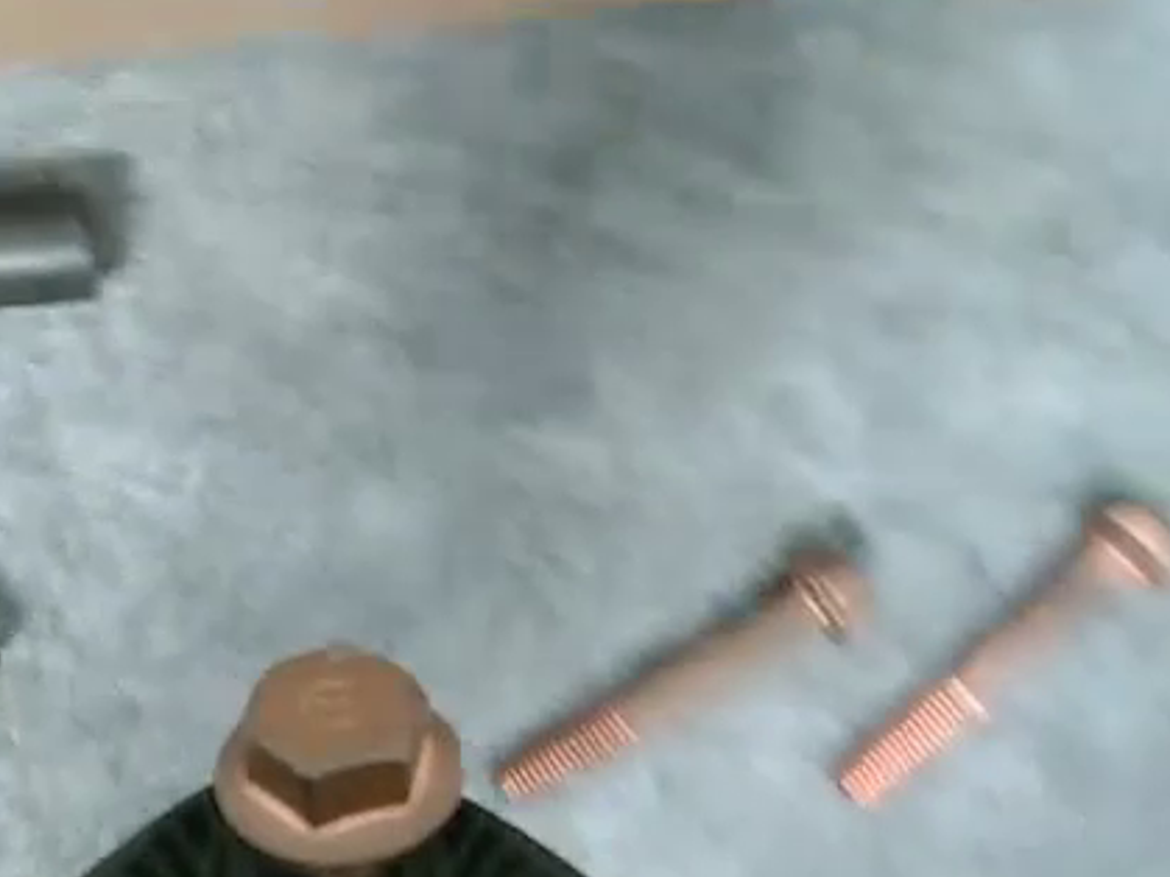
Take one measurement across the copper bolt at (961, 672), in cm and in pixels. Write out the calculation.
Real size ≈ 7.1 cm
Edges: (838, 765), (1162, 523)
Size in the image = sqrt((1162 - 838)^2 + (765 - 523)^2) = 404 px
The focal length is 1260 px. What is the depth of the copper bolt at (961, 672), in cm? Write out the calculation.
Distance from the camera = focal length * real size / size in the image = 1260 * 7.1 / 404 = 22.1 cm
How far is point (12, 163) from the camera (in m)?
0.20
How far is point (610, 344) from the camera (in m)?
0.22
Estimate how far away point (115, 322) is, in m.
0.21
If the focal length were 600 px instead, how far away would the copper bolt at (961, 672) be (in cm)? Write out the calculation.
Distance from the camera = focal length * real size / size in the image = 600 * 7.1 / 404 = 10.5 cm
